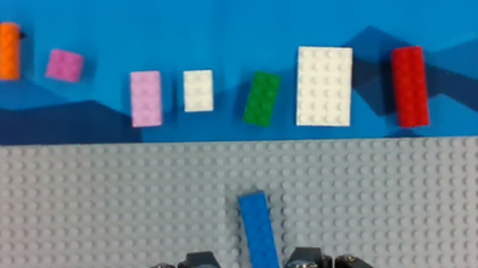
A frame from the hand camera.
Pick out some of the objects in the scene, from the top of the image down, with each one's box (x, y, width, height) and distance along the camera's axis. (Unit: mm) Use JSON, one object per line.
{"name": "red lego brick", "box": [391, 47, 39, 81], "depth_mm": 330}
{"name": "white lego brick", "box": [296, 47, 56, 80], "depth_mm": 334}
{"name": "light pink lego brick", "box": [45, 49, 38, 34], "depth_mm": 323}
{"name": "white lego brick", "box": [184, 70, 30, 42], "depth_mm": 327}
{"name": "green lego brick", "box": [243, 71, 38, 56], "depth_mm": 327}
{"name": "light pink lego brick", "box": [131, 71, 31, 57], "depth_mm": 326}

